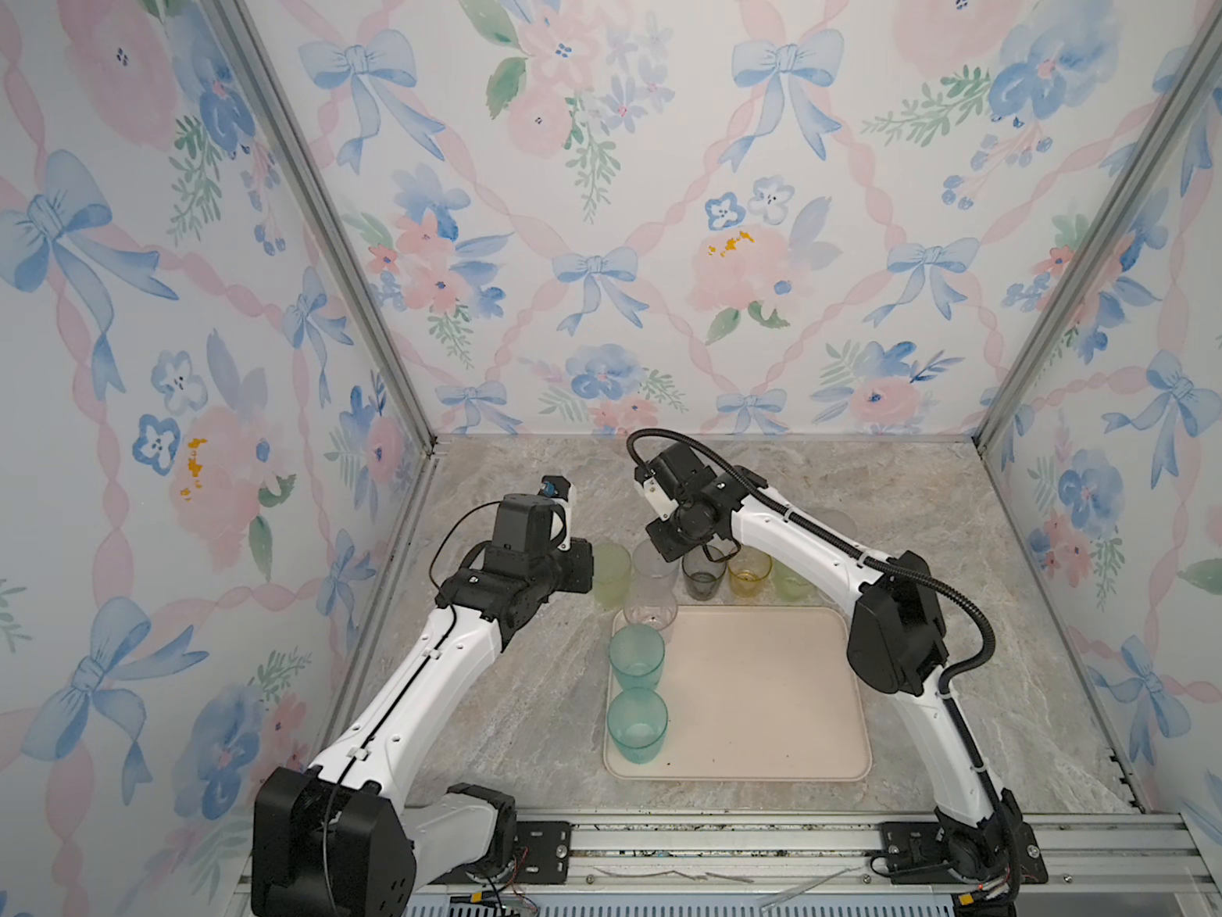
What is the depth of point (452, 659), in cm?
50.8
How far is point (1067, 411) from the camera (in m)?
1.051
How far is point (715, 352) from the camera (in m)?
1.128
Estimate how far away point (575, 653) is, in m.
0.938
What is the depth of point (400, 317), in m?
1.063
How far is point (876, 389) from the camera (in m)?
1.204
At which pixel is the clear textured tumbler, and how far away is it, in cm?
(655, 605), 95.6 cm
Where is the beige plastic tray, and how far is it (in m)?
(773, 696), 0.890 m
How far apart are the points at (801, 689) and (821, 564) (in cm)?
36.1
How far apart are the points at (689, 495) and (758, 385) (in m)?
0.527
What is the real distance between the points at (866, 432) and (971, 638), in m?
0.502
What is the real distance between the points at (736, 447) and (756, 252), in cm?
40.2
